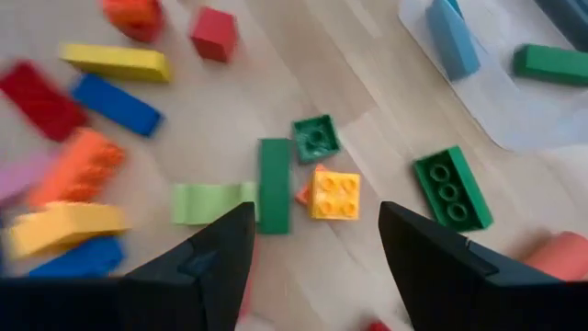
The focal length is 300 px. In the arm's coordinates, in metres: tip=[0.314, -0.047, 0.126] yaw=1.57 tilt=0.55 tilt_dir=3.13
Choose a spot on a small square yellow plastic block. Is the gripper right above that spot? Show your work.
Small square yellow plastic block: at (333, 205)
Spot straight below the gripper: (308, 221)
Gap right in the picture ≈ 0.016 m
Gap up in the picture ≈ 0.010 m
Picture right, in the arm's axes = (cos(yaw), sin(yaw)) = (cos(1.57), sin(1.57)) = (0.001, 1.000)
Picture up, in the arm's axes = (-sin(yaw), cos(yaw)) = (-1.000, 0.001)
Move = gap right * picture right + gap up * picture up = 0.016 * (0.001, 1.000) + 0.010 * (-1.000, 0.001) = (-0.010, 0.016) m
Target = tip + move = (0.314, -0.047) + (-0.010, 0.016) = (0.304, -0.031) m
Distance to move = sqrt((-0.010)^2 + 0.016^2) = 0.019 m
Lined up (within 0.02 m)? 0.019 < 0.02, so yes
